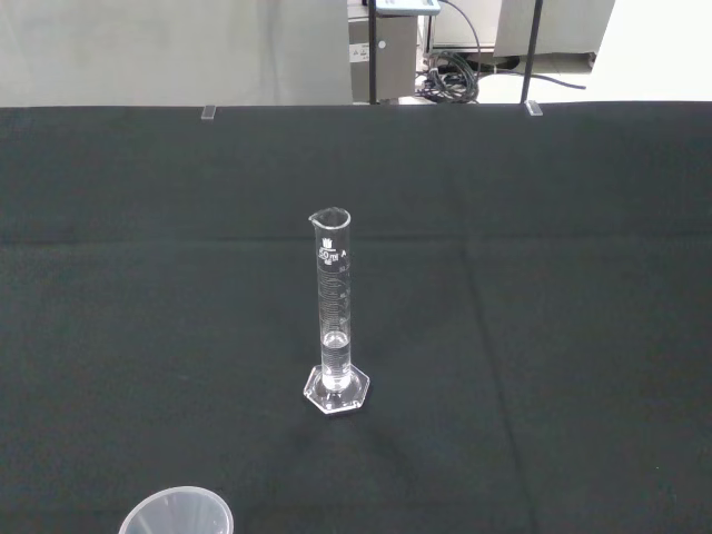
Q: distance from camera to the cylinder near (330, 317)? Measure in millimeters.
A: 557 mm or so.
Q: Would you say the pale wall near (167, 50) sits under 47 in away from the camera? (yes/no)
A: no
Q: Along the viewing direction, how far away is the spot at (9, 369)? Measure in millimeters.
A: 646 mm.
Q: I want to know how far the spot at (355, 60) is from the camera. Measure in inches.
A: 82.7 in, roughly.
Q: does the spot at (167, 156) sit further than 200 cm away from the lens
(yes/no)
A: no
